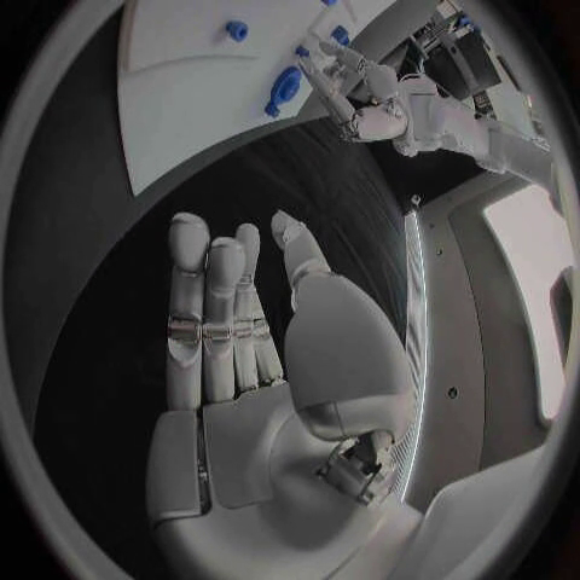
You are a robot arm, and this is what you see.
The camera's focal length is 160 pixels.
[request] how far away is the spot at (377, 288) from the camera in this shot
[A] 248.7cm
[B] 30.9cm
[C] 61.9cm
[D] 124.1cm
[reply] [D]
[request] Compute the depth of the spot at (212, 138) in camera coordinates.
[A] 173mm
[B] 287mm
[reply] [A]
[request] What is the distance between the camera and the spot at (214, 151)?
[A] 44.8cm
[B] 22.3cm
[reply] [B]
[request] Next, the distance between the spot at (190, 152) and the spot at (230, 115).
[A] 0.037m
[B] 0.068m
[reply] [B]
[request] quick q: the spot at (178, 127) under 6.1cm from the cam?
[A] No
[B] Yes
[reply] [A]
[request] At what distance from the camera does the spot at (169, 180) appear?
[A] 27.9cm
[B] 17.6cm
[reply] [B]
